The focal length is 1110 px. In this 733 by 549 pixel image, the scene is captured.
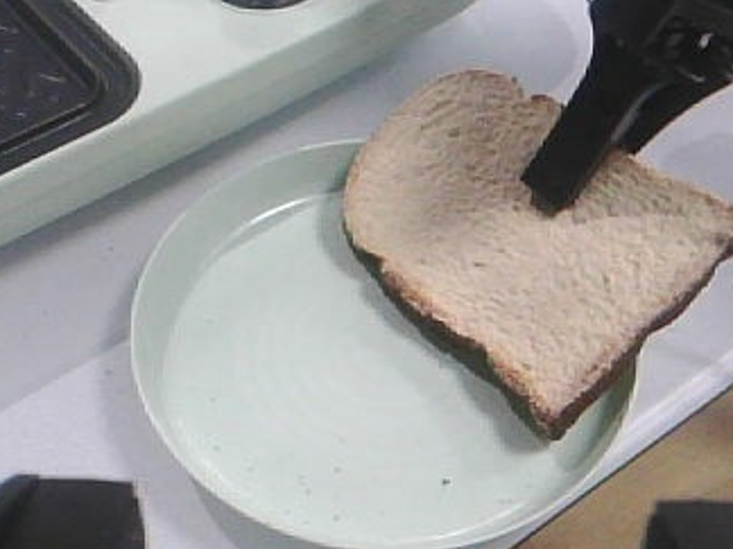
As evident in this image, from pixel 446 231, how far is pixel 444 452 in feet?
0.286

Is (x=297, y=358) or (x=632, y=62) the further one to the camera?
(x=297, y=358)

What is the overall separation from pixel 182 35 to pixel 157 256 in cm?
8.9

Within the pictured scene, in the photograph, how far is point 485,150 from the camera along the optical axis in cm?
43.4

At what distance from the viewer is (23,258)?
1.444 feet

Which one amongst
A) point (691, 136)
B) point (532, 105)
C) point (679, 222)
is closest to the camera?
point (679, 222)

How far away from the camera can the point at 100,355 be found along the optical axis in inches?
16.30

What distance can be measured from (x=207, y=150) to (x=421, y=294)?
5.02 inches

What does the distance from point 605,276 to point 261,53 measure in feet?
0.518

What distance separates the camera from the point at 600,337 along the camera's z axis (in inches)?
15.22

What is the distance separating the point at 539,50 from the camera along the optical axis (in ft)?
1.759

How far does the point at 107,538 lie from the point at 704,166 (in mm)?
434

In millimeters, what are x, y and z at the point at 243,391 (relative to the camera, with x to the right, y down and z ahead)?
(-44, 42, 399)

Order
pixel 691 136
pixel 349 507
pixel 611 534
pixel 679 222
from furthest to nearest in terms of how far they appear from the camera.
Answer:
pixel 611 534, pixel 691 136, pixel 679 222, pixel 349 507

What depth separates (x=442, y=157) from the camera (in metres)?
0.438

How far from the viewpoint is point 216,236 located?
1.431ft

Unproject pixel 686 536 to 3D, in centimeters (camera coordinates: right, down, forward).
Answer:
(3.0, 2.4, 10.1)

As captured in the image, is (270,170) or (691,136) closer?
(270,170)

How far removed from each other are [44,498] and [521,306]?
1.004ft

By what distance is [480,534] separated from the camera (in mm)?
359

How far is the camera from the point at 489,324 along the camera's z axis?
399mm

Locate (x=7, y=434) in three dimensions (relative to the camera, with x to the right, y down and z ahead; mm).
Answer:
(-125, 56, 392)

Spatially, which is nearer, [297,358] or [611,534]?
[297,358]
